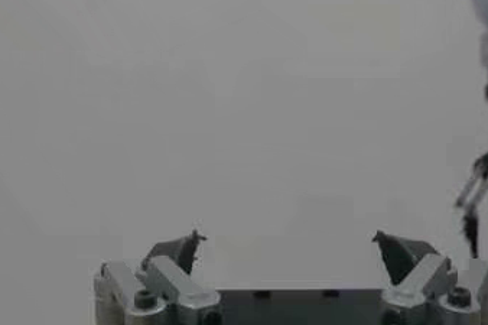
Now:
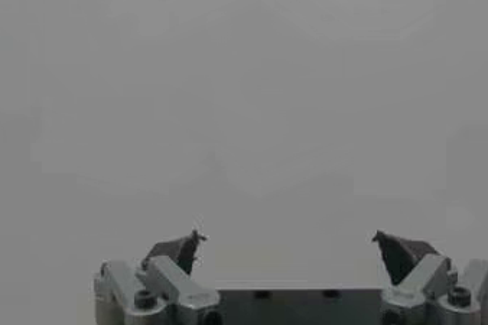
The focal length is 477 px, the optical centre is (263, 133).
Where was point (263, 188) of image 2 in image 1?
[255, 179]
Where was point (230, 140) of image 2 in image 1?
[223, 131]
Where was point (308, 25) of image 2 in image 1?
[303, 17]
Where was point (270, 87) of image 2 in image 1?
[264, 78]
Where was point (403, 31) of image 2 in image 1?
[397, 25]
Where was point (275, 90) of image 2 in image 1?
[268, 81]
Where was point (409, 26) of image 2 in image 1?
[403, 21]
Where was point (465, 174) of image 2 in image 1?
[455, 168]
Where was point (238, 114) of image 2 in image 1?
[232, 105]
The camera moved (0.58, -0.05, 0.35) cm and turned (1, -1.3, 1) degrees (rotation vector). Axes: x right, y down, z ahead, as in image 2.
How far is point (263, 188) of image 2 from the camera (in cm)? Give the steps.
Same point in image 1: (255, 179)
Lens distortion: small
With the camera's turn undone = (255, 179) rotated by (-1, 1.3, -1) degrees = (267, 187)
Parallax in x = 267 − 263 = 4 px, too small to triangulate
Estimated depth ≈ 69.5 cm
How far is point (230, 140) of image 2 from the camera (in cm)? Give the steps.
Same point in image 1: (223, 131)
Lens distortion: small
With the camera's turn undone = (223, 131) rotated by (-1, 1.3, -1) degrees = (234, 140)
Parallax in x = 234 − 230 = 4 px, too small to triangulate
Estimated depth ≈ 70.0 cm
